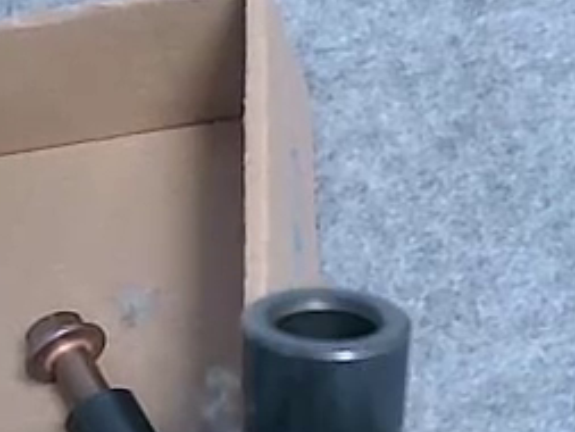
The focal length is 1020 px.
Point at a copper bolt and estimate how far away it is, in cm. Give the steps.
Position in the image: (64, 346)
Endpoints: (64, 312), (68, 407)
Apparent size = sqrt((68 - 64)^2 + (407 - 312)^2) = 95 px
Real size ≈ 2.4 cm
Distance from the camera = focal length * real size / apparent size = 1020 * 2.4 / 95 = 25.8 cm
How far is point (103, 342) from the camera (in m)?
0.26
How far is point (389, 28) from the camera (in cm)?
30.4
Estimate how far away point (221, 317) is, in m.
0.27
